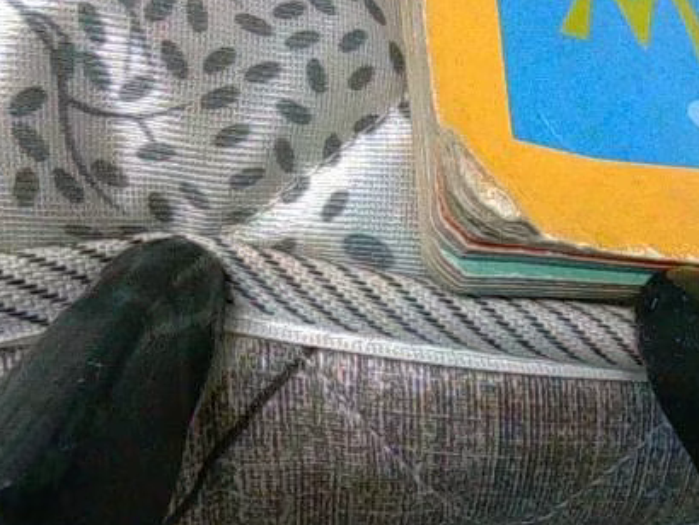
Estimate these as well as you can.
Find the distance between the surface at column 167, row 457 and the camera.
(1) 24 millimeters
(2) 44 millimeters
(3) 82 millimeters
3
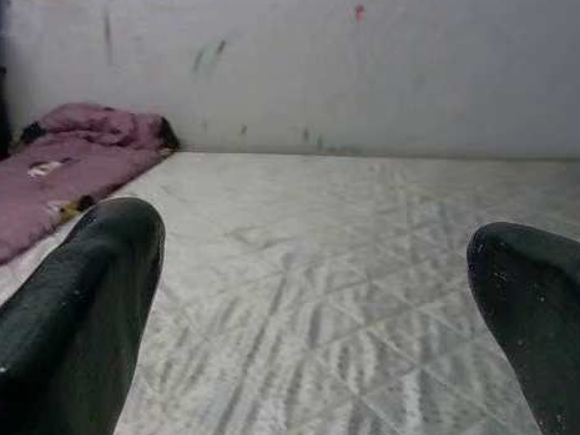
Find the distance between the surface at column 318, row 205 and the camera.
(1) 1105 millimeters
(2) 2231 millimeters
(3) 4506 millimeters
1
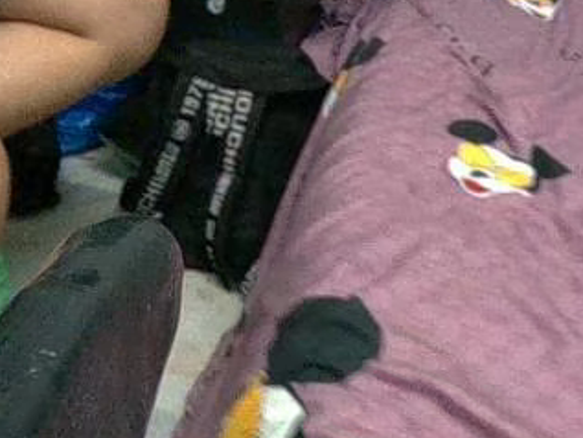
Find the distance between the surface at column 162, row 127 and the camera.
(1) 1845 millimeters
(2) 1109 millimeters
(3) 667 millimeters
2
